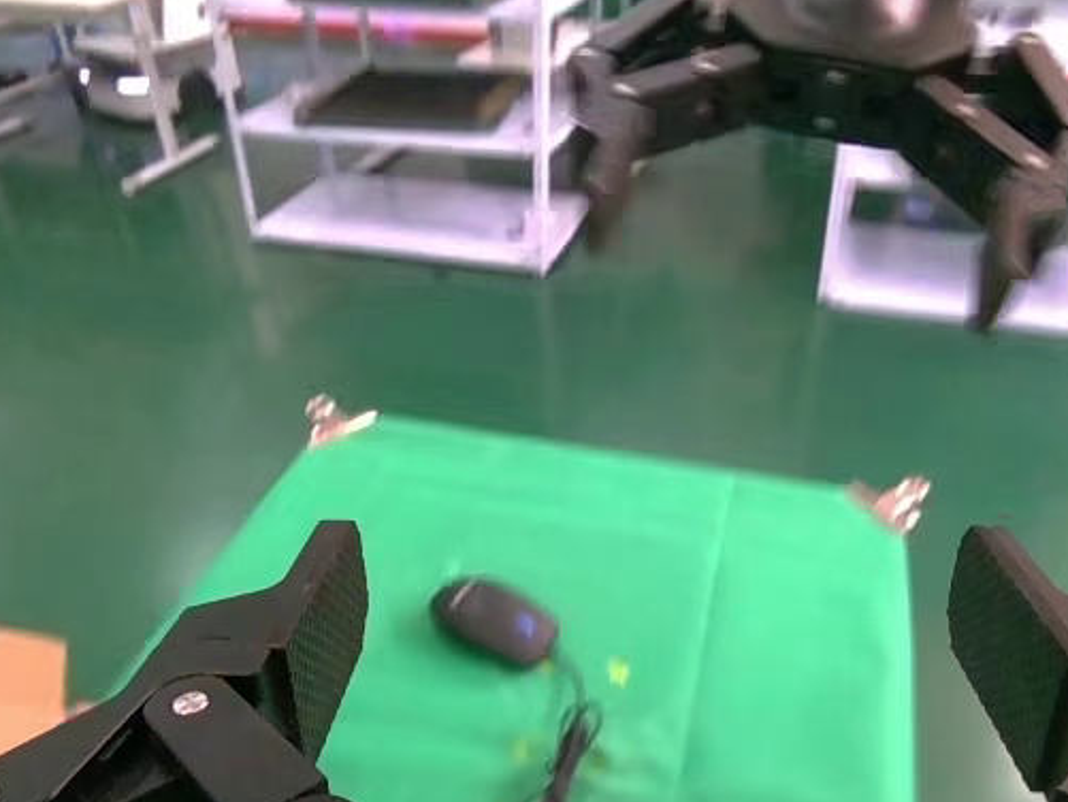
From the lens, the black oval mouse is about 0.653 m away.
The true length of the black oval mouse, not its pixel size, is 0.093 m.
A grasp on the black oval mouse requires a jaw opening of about 0.048 m.
